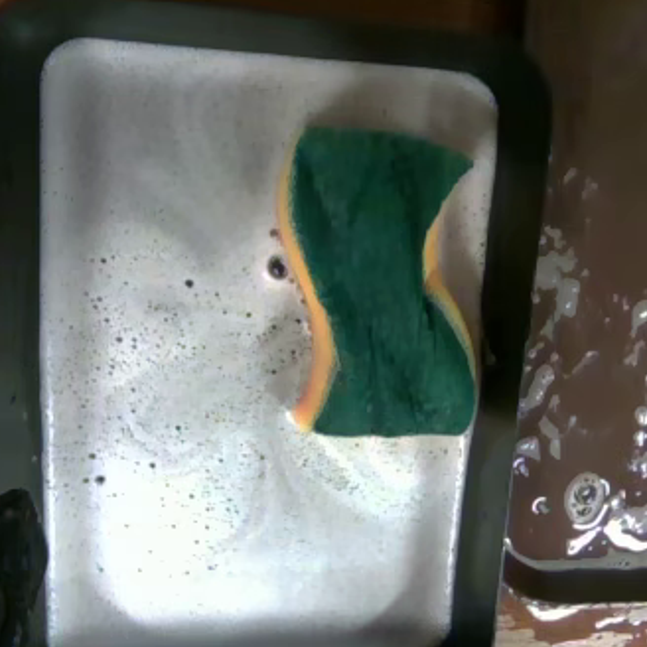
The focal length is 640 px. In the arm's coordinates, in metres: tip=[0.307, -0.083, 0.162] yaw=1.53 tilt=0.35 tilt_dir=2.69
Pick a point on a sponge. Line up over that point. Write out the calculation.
Sponge: pixel (379, 285)
Where the gripper would land: (306, 329)
Offset right in the image ≈ 0.027 m
Offset up in the image ≈ 0.018 m
Image right, in the arm's axes = (cos(yaw), sin(yaw)) = (cos(1.53), sin(1.53)) = (0.041, 0.999)
Image up, in the arm's axes = (-sin(yaw), cos(yaw)) = (-0.999, 0.041)
Move = offset right × image right + offset up × image up = 0.027 × (0.041, 0.999) + 0.018 × (-0.999, 0.041) = (-0.017, 0.028) m
Target = tip + move = (0.307, -0.083) + (-0.017, 0.028) = (0.290, -0.055) m
Distance to move = √((-0.017)² + 0.028²) = 0.033 m
Lined up before the move (within 0.02 m)? 0.033 ≥ 0.02, so no
